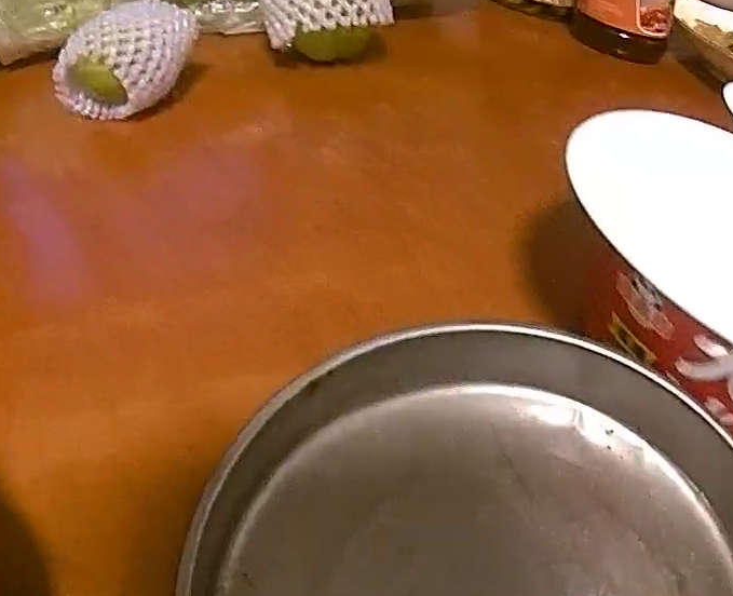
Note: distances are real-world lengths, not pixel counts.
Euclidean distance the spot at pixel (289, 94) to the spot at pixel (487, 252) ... 0.14 metres
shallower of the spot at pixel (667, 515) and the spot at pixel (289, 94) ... the spot at pixel (667, 515)
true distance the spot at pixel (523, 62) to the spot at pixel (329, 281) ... 0.22 metres
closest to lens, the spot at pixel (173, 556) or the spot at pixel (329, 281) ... the spot at pixel (173, 556)
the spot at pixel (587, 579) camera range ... 0.13 metres
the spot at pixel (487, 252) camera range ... 0.22 metres
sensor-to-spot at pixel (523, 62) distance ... 0.35 metres
